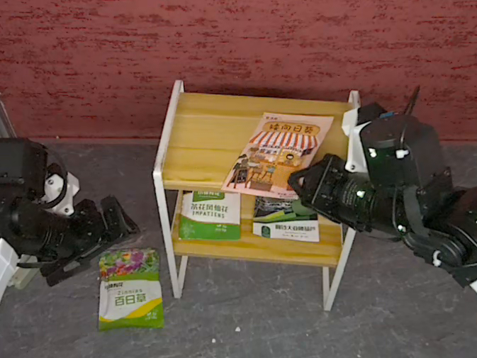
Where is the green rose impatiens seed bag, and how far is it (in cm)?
(205, 215), 89.2 cm
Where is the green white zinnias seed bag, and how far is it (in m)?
(132, 289), 0.973 m
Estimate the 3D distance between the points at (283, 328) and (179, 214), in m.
0.284
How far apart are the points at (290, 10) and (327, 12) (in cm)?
7.4
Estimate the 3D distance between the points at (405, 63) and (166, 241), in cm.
65.5
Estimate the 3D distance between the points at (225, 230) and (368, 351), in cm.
33.7
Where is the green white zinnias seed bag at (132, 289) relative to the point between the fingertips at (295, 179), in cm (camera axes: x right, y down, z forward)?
-27.4, 20.2, 28.7
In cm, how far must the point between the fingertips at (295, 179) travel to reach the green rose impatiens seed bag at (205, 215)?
25.1
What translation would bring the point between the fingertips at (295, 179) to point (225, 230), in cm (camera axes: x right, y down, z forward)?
-9.6, 8.2, 19.2
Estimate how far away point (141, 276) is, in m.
1.002
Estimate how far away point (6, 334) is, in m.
0.926
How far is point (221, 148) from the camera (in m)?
0.765
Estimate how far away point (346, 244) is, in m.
0.787
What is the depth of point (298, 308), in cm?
96.4
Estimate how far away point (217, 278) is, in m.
1.004
